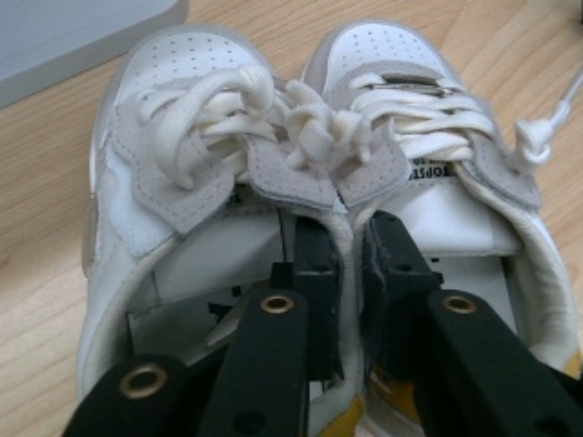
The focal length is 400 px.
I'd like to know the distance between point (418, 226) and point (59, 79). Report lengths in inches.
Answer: 6.5 inches
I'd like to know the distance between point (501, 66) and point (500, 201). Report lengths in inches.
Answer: 5.5 inches
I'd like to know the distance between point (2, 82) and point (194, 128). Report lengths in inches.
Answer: 4.9 inches
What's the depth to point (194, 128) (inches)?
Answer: 3.6 inches
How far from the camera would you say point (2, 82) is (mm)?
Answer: 164 millimeters
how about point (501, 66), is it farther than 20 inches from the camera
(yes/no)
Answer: no
